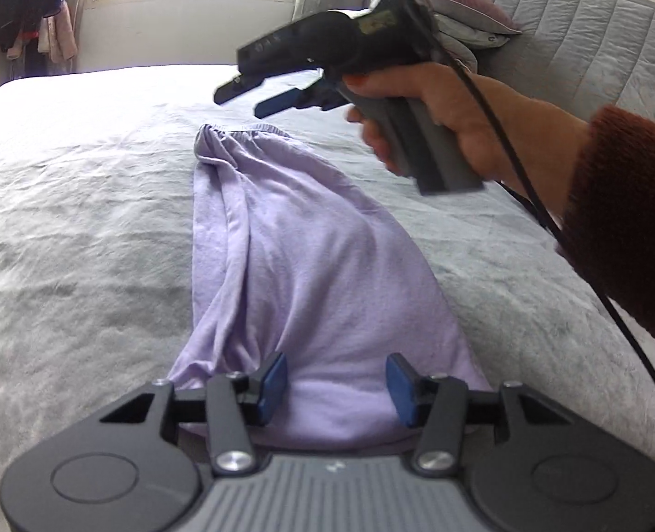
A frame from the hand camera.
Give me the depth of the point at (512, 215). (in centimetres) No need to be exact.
About 40cm.
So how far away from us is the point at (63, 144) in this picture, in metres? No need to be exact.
About 0.36m.
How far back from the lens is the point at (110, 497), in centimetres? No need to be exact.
About 4cm.
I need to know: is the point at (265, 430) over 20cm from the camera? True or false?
False.
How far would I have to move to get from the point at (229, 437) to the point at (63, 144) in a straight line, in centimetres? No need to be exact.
About 51cm.
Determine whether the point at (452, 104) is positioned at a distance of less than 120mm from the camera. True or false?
False.
